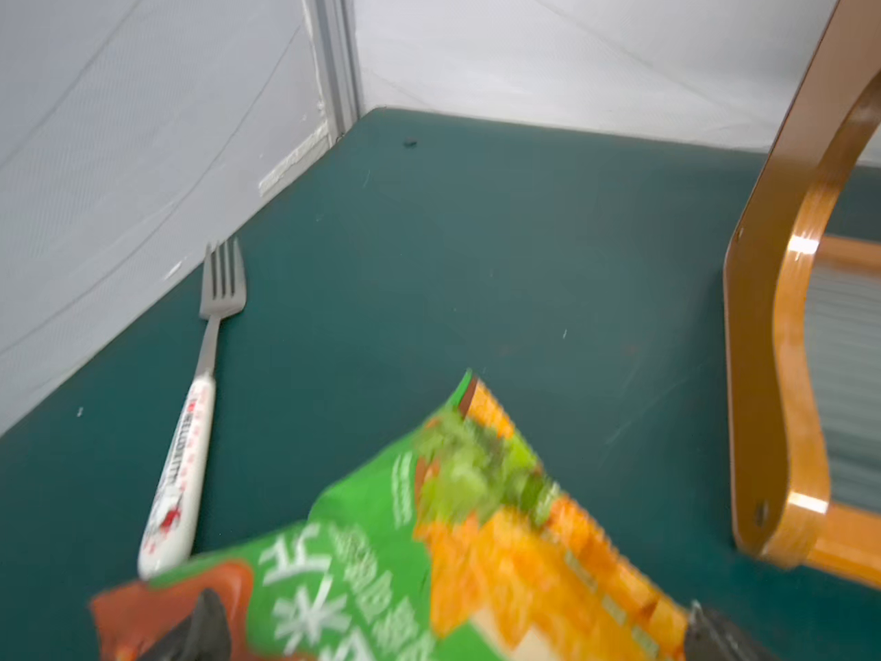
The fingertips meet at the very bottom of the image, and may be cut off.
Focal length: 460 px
<question>How much should the hand move in the plane normal to the approach direction to point right at the green snack packet?</question>
<answer>Right by 0.0 centimeters, down by 0.9 centimeters</answer>
<question>What's the distance to the green snack packet from the camera position?</question>
<answer>10.2 centimeters</answer>
